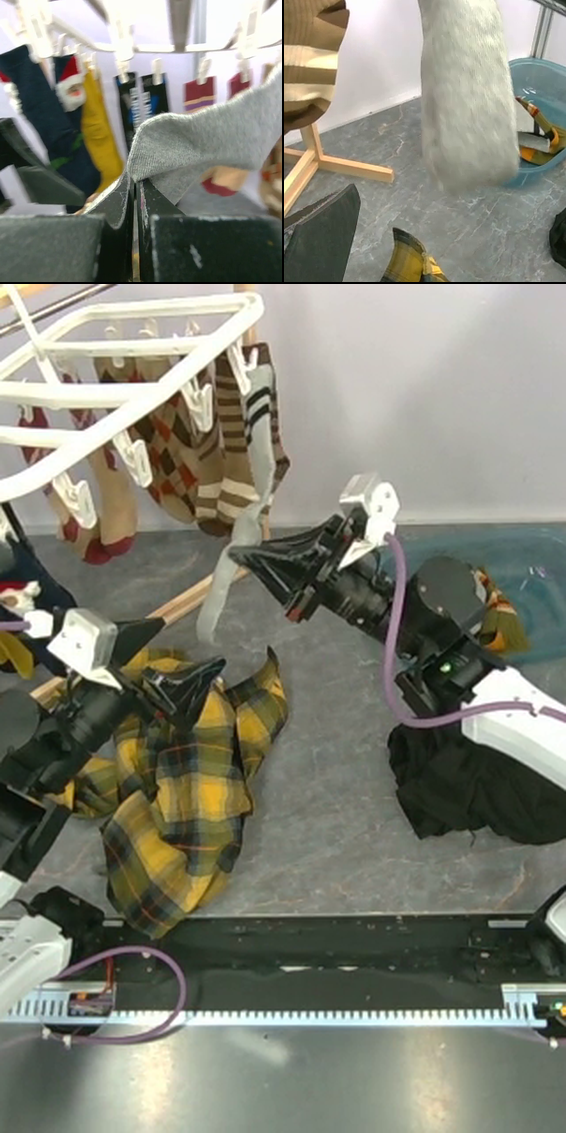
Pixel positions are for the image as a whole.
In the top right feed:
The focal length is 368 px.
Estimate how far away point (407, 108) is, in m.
0.779
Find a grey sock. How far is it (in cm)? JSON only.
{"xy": [462, 80], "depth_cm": 16.0}
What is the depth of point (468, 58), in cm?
16.0
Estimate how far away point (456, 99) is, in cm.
16.1
